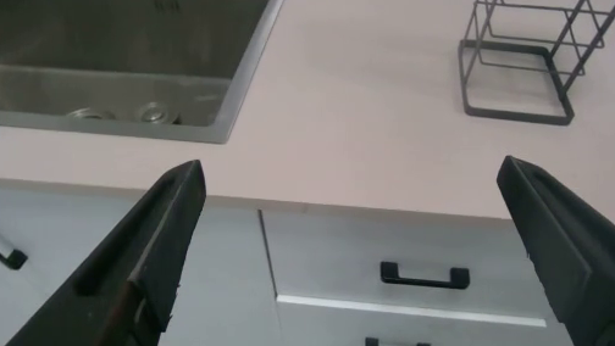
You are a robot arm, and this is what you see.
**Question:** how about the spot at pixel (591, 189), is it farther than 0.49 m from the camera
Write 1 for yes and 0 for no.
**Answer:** 0

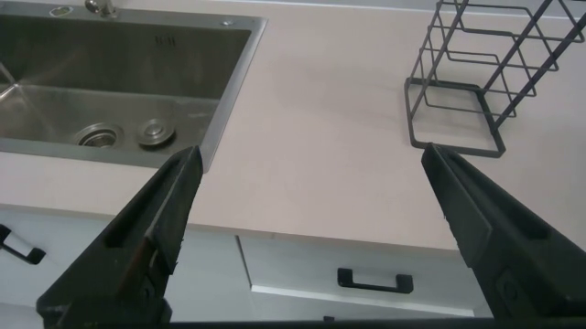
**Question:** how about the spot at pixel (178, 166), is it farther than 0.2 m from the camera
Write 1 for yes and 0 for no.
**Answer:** 0

